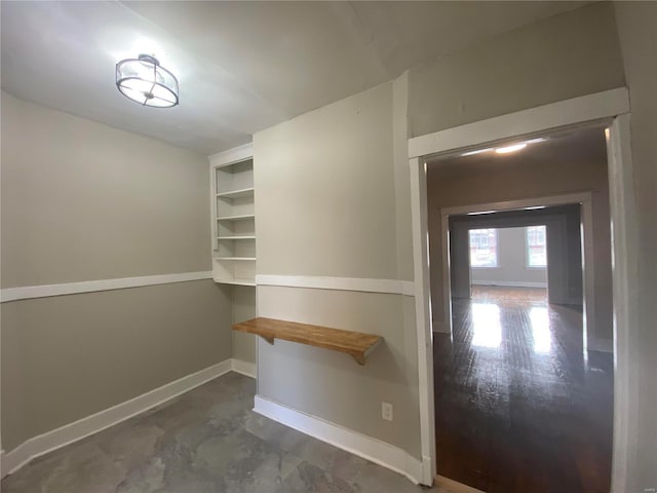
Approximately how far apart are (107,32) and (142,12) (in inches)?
10.2

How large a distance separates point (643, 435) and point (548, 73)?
160 cm

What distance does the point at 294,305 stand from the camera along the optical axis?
213cm

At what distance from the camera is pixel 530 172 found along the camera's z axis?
11.8 feet

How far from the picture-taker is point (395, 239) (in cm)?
165

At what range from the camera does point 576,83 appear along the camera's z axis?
1180 millimetres

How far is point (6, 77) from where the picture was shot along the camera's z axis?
1553 mm

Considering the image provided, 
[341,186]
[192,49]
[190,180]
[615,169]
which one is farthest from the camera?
[190,180]

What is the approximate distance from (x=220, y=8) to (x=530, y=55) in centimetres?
147

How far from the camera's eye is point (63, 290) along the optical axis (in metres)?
1.95

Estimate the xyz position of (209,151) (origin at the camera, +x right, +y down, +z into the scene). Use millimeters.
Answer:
(-1306, -1046, 2854)

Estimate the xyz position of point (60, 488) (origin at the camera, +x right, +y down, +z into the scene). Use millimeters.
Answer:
(-1596, 1438, 1541)

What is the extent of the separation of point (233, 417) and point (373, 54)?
111 inches

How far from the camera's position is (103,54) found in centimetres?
139

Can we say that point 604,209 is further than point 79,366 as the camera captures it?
Yes

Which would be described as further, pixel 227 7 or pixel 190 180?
pixel 190 180

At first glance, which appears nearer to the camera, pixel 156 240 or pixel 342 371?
pixel 342 371

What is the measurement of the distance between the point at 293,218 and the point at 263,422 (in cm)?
170

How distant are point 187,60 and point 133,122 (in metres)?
1.11

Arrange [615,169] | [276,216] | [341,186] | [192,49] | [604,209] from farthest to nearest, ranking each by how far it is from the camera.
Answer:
[604,209] → [276,216] → [341,186] → [192,49] → [615,169]

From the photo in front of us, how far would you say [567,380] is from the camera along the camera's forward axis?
2678 mm

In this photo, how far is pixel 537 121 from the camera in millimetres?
1239

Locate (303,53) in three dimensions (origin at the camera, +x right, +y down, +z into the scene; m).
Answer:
(-0.14, -1.05, 1.42)
